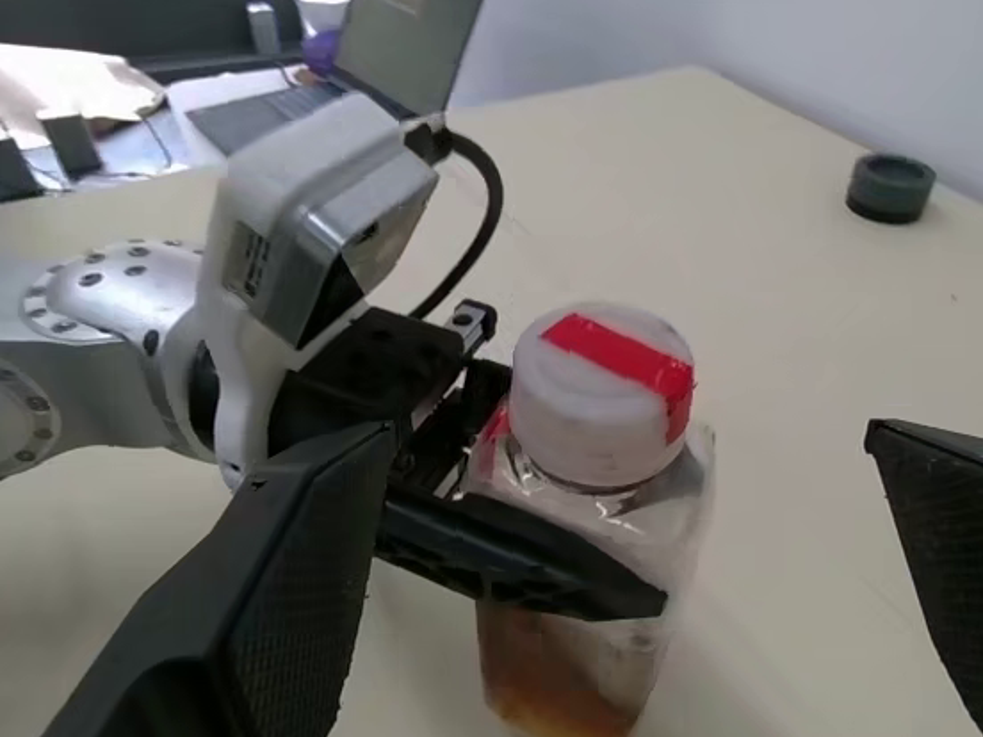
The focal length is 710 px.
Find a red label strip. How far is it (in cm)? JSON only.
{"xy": [666, 376], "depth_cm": 14.3}
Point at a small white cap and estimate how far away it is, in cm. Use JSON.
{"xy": [602, 372], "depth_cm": 14.2}
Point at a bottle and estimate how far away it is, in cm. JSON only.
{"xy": [592, 447], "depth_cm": 14.1}
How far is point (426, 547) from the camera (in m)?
0.155
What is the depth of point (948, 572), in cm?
8.3
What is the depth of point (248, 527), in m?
0.068
